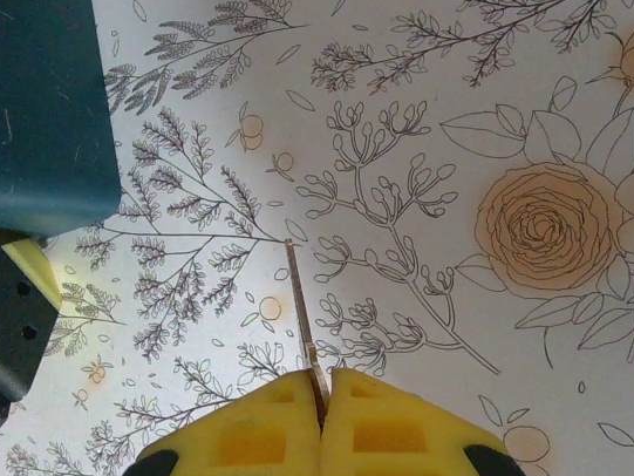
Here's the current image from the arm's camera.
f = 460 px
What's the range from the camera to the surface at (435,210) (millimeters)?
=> 149 mm
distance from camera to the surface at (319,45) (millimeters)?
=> 163 mm
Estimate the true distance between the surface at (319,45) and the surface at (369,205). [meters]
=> 0.062 m
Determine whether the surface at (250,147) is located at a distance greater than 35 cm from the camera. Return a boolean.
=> False
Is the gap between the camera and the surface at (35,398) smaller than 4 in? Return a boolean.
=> False
